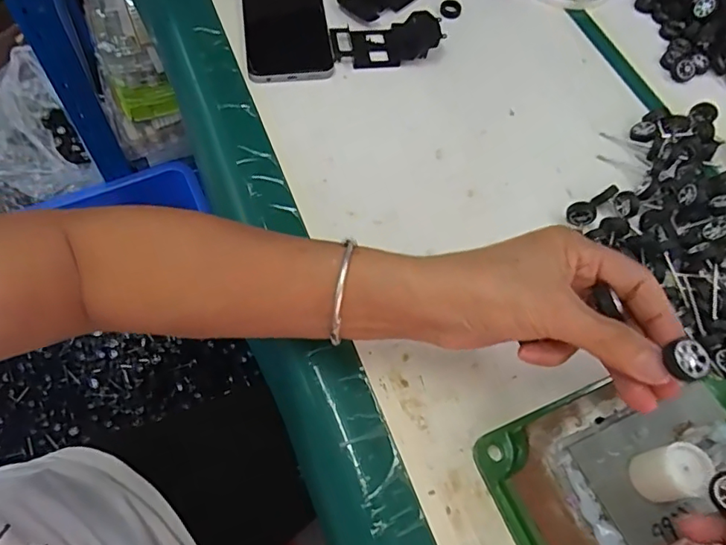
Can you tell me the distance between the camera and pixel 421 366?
0.351m

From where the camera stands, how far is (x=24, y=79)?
3.570 feet

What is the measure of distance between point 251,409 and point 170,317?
10.35 inches

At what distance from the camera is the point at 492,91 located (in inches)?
18.27

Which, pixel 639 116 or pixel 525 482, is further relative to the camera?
pixel 639 116

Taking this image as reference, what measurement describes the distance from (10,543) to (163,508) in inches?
8.70

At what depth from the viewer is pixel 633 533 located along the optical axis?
11.15 inches

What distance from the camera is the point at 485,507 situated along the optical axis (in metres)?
0.319

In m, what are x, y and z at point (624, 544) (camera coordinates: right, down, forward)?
(0.132, 0.138, 0.282)

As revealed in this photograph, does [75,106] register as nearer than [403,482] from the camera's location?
No

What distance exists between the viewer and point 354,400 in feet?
1.112

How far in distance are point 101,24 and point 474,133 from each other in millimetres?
647

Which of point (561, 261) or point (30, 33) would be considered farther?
point (30, 33)

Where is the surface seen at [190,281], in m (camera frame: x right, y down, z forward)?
(-0.095, 0.005, 0.288)

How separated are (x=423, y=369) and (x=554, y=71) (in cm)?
30.5

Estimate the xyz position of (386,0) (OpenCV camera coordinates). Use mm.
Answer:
(22, -255, 501)

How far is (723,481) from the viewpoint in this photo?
25.7 centimetres

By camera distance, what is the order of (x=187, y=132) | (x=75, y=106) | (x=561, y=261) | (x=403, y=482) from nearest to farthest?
(x=561, y=261) → (x=403, y=482) → (x=75, y=106) → (x=187, y=132)

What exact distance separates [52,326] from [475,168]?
0.321 m

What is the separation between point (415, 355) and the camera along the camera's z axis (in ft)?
1.167

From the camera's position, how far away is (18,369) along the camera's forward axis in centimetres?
100.0

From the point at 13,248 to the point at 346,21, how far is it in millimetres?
349

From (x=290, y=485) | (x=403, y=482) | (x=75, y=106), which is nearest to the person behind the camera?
(x=403, y=482)
